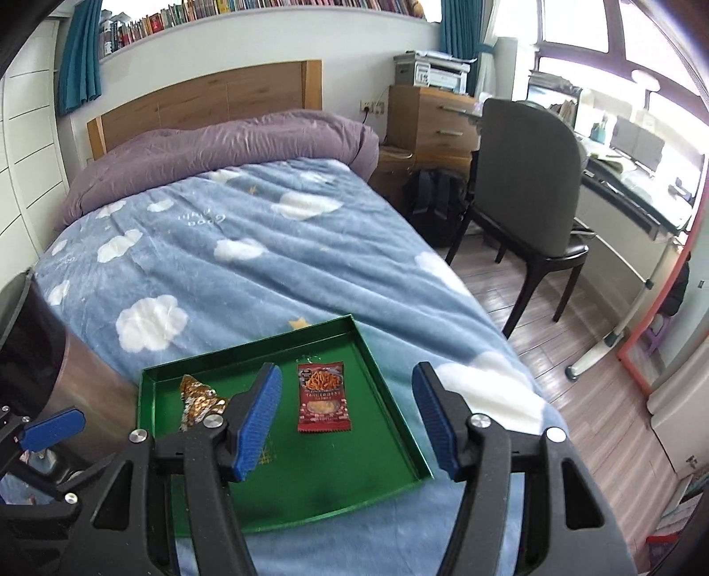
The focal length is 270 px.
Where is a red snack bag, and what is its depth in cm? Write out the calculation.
Pixel: (321, 383)
Edge pixels: (299, 398), (345, 396)
Apparent size = √((345 − 299)² + (398 − 396)²) = 46 px
True size ≈ 5.1 cm
Depth = focal length × true size / apparent size = 270 × 5.1 / 46 = 29.9 cm
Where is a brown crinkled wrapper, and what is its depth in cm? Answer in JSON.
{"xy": [200, 398], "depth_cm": 24.9}
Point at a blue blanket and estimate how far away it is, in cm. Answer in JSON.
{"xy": [230, 257], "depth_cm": 48.2}
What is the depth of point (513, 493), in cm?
19.3
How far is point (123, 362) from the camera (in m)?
0.306
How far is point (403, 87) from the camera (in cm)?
125.3
